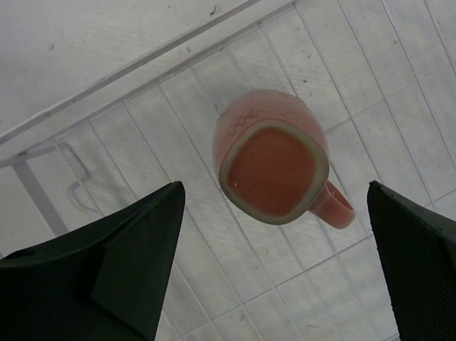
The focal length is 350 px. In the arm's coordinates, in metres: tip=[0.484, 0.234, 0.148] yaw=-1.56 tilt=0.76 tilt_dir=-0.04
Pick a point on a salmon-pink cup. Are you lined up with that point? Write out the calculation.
Salmon-pink cup: at (273, 159)
Where the gripper would land if lowered vertically: (272, 178)
Gap right in the image ≈ 0.000 m
Gap up in the image ≈ 0.009 m
Image right, in the arm's axes = (cos(yaw), sin(yaw)) = (cos(-1.56), sin(-1.56)) = (0.011, -1.000)
Image up, in the arm's axes = (-sin(yaw), cos(yaw)) = (1.000, 0.011)
Move = gap right · image right + gap up · image up = 0.000 · (0.011, -1.000) + 0.009 · (1.000, 0.011) = (0.009, 0.000) m
New position = tip + move = (0.484, 0.234) + (0.009, 0.000) = (0.493, 0.234) m
Length of the move = √(0.009² + 0.000²) = 0.009 m
Lined up (within 0.02 m)? 0.009 < 0.02, so yes
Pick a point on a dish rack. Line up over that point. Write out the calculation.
Dish rack: at (444, 53)
Where the gripper would land if lowered vertically: (272, 178)
Gap right in the image ≈ 0.144 m
Gap up in the image ≈ 0.070 m
Image right, in the arm's axes = (cos(yaw), sin(yaw)) = (cos(-1.56), sin(-1.56)) = (0.011, -1.000)
Image up, in the arm's axes = (-sin(yaw), cos(yaw)) = (1.000, 0.011)
Move = gap right · image right + gap up · image up = 0.144 · (0.011, -1.000) + 0.070 · (1.000, 0.011) = (0.072, -0.143) m
New position = tip + move = (0.484, 0.234) + (0.072, -0.143) = (0.556, 0.091) m
Length of the move = √(0.072² + (-0.143)²) = 0.160 m
Lined up before the move (within 0.02 m)? 0.160 ≥ 0.02, so no
